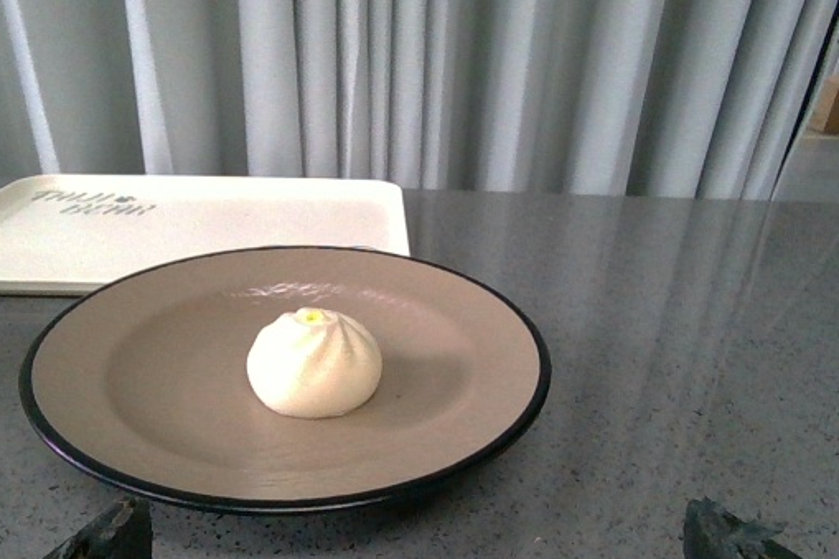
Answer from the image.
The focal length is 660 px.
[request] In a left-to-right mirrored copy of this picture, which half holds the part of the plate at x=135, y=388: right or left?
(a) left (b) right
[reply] (b) right
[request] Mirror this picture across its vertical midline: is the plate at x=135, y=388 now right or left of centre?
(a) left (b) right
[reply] (b) right
